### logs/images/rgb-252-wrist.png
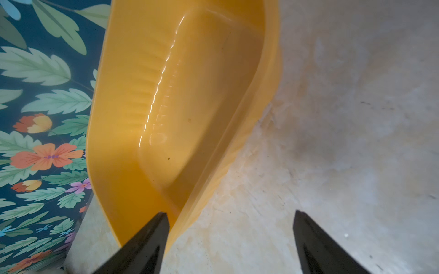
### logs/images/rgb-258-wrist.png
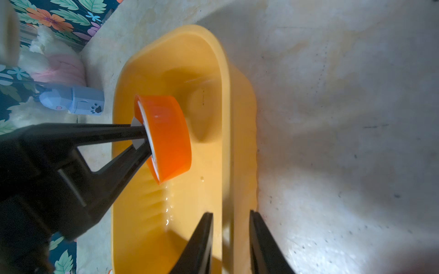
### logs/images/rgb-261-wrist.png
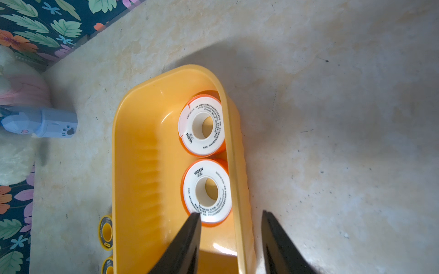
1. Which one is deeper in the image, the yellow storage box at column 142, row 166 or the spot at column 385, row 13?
the yellow storage box at column 142, row 166
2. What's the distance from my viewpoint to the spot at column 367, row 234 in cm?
~13.7 cm
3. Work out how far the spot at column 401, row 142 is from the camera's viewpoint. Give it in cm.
~13.2 cm
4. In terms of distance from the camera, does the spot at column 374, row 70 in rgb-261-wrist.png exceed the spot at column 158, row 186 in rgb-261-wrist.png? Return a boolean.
false
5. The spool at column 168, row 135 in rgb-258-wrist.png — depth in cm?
~12.6 cm
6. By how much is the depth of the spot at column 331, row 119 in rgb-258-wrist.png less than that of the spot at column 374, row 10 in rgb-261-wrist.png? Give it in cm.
3.3 cm
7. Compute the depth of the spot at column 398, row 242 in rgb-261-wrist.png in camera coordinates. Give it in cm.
~12.9 cm
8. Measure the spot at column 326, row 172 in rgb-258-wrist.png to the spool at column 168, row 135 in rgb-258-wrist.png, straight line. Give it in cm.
~12.5 cm
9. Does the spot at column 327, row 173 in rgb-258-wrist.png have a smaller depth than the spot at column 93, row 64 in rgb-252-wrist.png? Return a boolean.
true
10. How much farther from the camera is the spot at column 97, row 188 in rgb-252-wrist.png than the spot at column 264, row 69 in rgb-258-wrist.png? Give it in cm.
3.9 cm
